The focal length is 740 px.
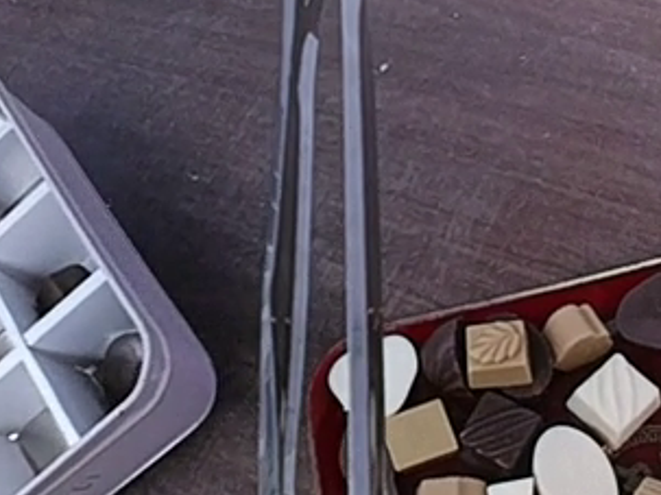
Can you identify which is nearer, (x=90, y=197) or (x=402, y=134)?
(x=90, y=197)

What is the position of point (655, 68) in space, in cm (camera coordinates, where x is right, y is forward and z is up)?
(16.4, 34.2, 8.9)

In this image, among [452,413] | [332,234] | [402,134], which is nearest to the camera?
[452,413]

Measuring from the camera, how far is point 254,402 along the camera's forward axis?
297 millimetres

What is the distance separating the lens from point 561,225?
12.17 inches

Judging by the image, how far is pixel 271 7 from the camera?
16.62 inches

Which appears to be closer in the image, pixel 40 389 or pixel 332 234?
pixel 40 389

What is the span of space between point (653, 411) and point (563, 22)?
214 mm

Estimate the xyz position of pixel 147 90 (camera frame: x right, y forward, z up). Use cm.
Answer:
(-10.5, 40.8, 9.0)

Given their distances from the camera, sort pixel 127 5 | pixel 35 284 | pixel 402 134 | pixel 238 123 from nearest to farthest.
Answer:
1. pixel 35 284
2. pixel 402 134
3. pixel 238 123
4. pixel 127 5

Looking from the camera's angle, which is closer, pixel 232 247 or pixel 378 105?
pixel 232 247

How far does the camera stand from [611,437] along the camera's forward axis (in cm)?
24.6

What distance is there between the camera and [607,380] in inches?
9.86

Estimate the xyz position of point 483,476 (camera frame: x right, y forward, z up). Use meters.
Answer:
(0.055, 0.254, -0.082)

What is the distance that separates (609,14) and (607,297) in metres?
0.177

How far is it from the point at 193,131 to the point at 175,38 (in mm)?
82

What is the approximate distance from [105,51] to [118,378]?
0.245 metres

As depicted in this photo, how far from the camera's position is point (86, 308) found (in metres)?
0.254

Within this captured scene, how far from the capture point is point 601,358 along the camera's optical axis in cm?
27.2

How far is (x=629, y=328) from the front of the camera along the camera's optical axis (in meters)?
0.259

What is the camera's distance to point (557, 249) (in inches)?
11.96

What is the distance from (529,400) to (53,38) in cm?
37.7

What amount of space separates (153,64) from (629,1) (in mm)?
275
